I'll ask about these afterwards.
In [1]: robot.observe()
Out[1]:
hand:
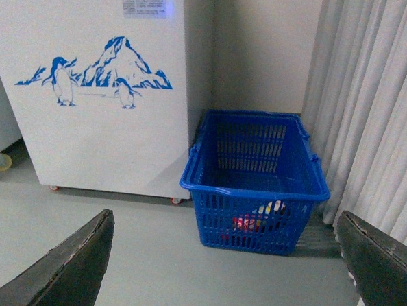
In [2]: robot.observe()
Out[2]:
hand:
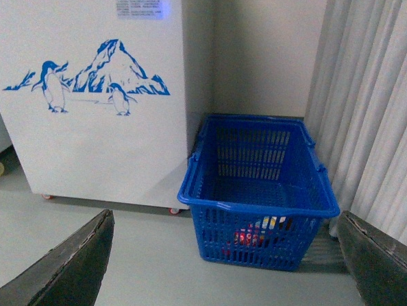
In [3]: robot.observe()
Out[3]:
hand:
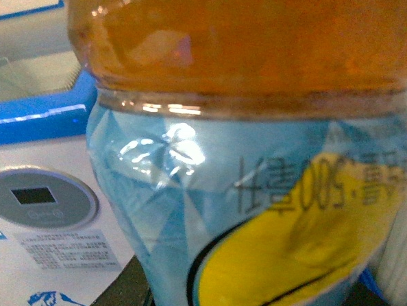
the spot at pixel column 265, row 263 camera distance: 8 centimetres.
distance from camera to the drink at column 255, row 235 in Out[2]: 66 centimetres.
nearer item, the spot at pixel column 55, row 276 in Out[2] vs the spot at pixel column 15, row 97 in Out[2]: The spot at pixel column 55, row 276 in Out[2].
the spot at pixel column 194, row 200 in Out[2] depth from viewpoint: 60 centimetres.
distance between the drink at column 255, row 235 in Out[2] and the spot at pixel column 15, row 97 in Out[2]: 70 centimetres.
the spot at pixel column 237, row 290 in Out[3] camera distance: 7 centimetres.
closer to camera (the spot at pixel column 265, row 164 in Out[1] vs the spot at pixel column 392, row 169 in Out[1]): The spot at pixel column 392, row 169 in Out[1].
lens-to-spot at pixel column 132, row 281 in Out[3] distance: 7 centimetres.
